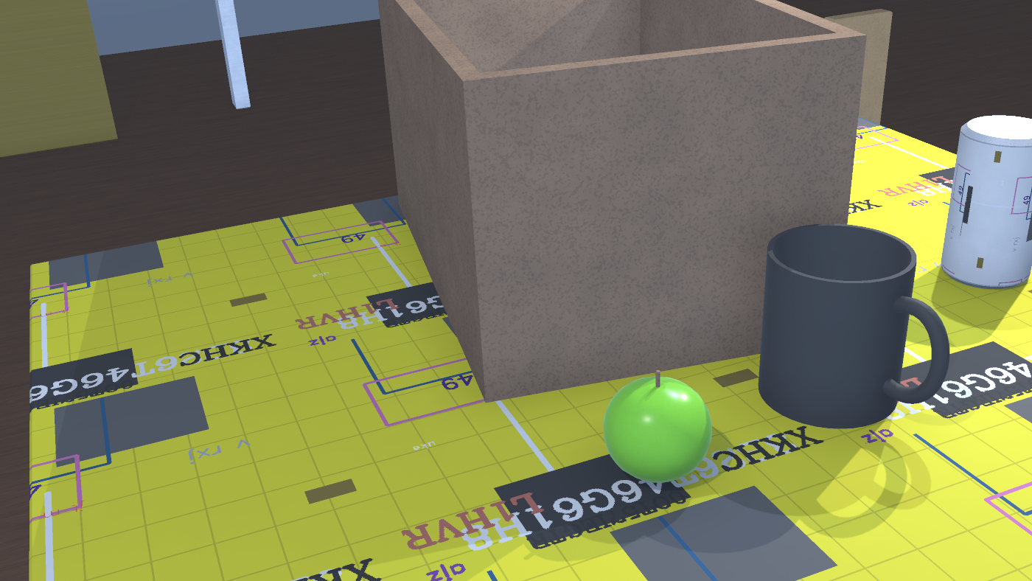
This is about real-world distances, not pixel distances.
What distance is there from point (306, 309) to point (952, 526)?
50.1 cm

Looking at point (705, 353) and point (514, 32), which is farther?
point (514, 32)

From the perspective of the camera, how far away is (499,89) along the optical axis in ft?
2.01

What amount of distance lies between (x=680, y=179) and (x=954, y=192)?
10.86 inches

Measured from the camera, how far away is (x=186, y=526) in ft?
1.97

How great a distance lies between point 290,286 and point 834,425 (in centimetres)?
45.7

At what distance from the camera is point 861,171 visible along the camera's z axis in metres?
1.06

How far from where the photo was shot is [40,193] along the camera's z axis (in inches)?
127.54

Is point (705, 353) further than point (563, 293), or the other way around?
point (705, 353)

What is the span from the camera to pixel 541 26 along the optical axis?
98.0 cm

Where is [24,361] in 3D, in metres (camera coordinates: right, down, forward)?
(-1.073, 0.155, 2.283)

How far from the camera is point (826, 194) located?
27.60 inches

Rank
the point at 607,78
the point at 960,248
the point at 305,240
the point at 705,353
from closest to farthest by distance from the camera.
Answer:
the point at 607,78 < the point at 705,353 < the point at 960,248 < the point at 305,240

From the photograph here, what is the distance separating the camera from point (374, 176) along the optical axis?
323.5cm

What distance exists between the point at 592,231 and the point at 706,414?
0.465 ft

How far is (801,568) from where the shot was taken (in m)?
0.55

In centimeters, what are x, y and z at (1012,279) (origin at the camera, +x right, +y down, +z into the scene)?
(38.3, -0.9, 80.8)
